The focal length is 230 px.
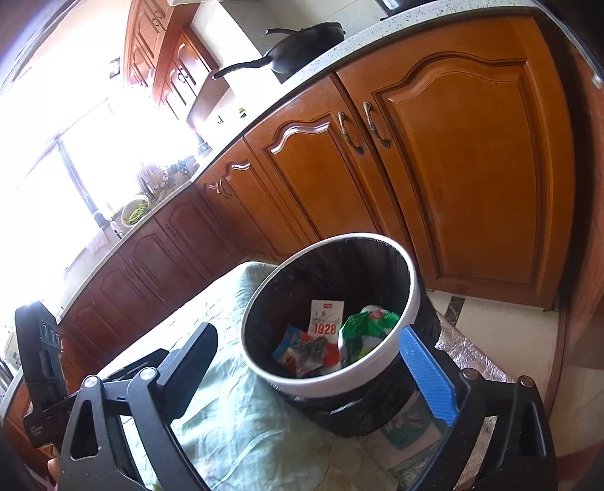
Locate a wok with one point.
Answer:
[302,45]

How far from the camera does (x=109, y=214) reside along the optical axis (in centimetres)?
137.1

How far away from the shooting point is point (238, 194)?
3.462 ft

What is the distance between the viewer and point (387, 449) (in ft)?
0.73

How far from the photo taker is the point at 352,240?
284 millimetres

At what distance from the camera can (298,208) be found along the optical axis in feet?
2.70

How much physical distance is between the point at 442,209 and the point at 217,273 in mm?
1478

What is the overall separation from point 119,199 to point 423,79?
7.148ft

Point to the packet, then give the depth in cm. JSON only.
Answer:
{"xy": [326, 317], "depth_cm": 30.4}

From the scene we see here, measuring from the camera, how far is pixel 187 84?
3.372 ft

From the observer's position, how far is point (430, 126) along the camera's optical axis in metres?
0.34

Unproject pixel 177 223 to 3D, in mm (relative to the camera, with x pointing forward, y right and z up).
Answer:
(1356, -856, 239)

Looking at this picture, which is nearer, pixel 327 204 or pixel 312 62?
pixel 312 62

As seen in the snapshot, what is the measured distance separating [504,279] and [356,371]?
0.55 metres

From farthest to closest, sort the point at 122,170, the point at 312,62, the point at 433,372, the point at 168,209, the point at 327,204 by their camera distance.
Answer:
1. the point at 122,170
2. the point at 168,209
3. the point at 327,204
4. the point at 312,62
5. the point at 433,372

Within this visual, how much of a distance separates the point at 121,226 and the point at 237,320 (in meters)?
1.79

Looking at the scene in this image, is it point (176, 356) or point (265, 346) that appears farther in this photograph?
point (265, 346)

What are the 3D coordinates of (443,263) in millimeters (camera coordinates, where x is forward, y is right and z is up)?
(558, 374, -13)

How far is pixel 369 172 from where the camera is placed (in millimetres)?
513
